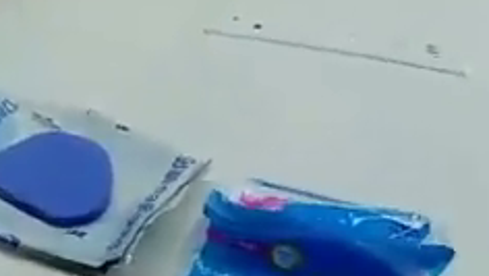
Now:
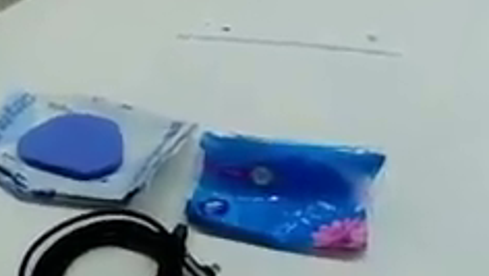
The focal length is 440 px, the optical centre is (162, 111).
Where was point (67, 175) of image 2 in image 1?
[39, 217]
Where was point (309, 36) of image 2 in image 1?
[357, 42]
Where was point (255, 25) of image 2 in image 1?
[293, 24]
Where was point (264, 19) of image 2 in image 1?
[303, 16]
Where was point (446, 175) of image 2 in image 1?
out of view
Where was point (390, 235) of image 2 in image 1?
out of view
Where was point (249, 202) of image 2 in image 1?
out of view
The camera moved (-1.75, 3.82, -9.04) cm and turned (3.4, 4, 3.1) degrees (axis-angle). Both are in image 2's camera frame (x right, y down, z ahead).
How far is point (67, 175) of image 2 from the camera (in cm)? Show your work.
In image 1: (39, 217)
Lens distortion: too large to triangulate
Depth ≈ 35.9 cm
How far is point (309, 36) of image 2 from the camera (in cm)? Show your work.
In image 1: (357, 42)
Lens distortion: too large to triangulate
Depth ≈ 52.6 cm
